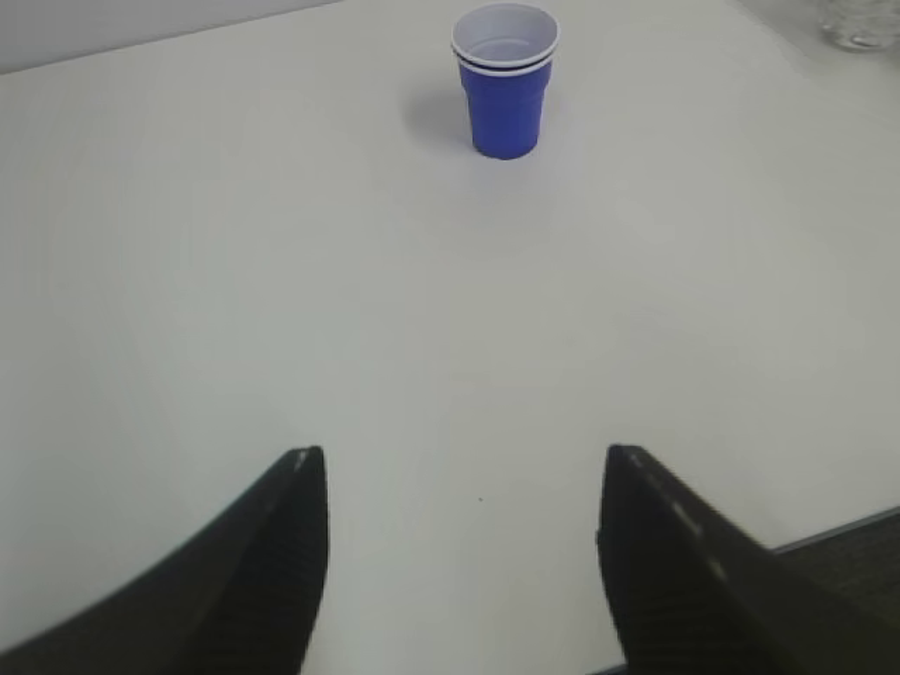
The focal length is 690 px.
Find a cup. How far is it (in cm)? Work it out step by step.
Location: (504, 42)
Edges: (460, 71), (544, 88)
Size in pixels = √((544 − 460)² + (88 − 71)²) = 86 px
Actual size ≈ 5.7 cm
Distance = focal length × actual size ÷ size in pixels = 690 × 5.7 ÷ 86 = 45.7 cm
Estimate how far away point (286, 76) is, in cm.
58.7
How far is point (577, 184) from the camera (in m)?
0.49
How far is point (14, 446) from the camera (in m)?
0.40
